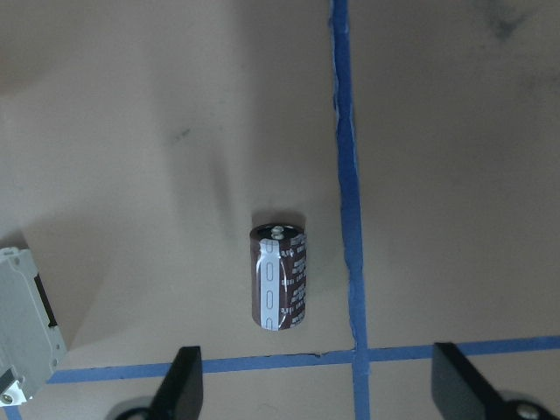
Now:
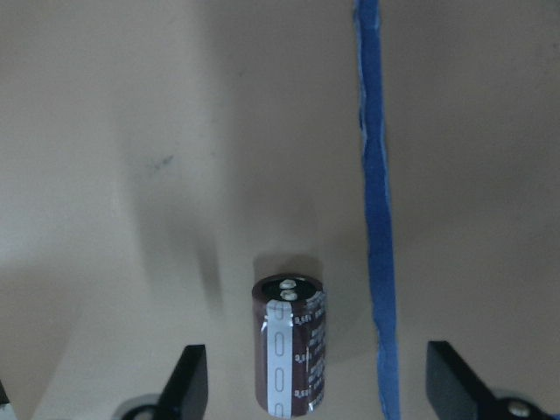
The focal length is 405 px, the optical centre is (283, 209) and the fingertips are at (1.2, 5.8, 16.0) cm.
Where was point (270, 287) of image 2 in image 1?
[264, 231]
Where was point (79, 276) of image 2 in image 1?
[116, 223]
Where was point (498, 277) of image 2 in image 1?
[441, 229]
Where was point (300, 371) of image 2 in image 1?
[285, 293]
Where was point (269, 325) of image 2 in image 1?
[262, 256]
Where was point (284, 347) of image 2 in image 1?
[273, 274]
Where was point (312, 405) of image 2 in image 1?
[295, 321]
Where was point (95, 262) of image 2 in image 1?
[129, 211]
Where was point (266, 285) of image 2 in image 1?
[261, 230]
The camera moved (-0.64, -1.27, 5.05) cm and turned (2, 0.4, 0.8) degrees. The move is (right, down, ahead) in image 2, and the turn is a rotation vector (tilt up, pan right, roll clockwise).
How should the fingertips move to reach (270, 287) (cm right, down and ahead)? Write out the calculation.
Same point in image 1: (264, 231)
Lens distortion: small
Corrected for the turn = (264, 231) rotated by (-2, -0.4, -0.8) degrees = (262, 246)
Parallax in y = 246 - 287 = -41 px
Pixels from centre = 246 - 209 = 37 px
Depth = (focal length * move down - pixels from centre * move ahead) / parallax = (405 * (-1.27) - 37 * 5.05) / (-41) = (-514.35 - 186.85) / (-41) = -701.2 / (-41) = 17.1 cm
Right of the camera = (x - centre x) * depth / focal length = (270 - 283) * 17.1 / 405 = -0.5 cm
Down from the camera = (y - centre y) * depth / focal length = (287 - 209) * 17.1 / 405 = 3.3 cm
Offset = (right, down, depth) - fingertips = (-0.5, 3.3, 17.1) - (1.2, 5.8, 16.0) = (-1.7, -2.5, 1.1) cm
If I closed now, would that point be between the fingertips? no
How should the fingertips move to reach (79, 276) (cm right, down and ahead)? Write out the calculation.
Same point in image 1: (116, 223)
Lens distortion: small
Corrected for the turn = (116, 223) rotated by (-2, -0.4, -0.8) degrees = (113, 240)
Parallax in y = 240 - 276 = -36 px
Pixels from centre = 240 - 209 = 31 px
Depth = (focal length * move down - pixels from centre * move ahead) / parallax = (405 * (-1.27) - 31 * 5.05) / (-36) = (-514.35 - 156.55) / (-36) = -670.9 / (-36) = 18.6 cm
Right of the camera = (x - centre x) * depth / focal length = (79 - 283) * 18.6 / 405 = -9.4 cm
Down from the camera = (y - centre y) * depth / focal length = (276 - 209) * 18.6 / 405 = 3.1 cm
Offset = (right, down, depth) - fingertips = (-9.4, 3.1, 18.6) - (1.2, 5.8, 16.0) = (-10.6, -2.7, 2.6) cm
If I closed now, would that point be between the fingertips? no
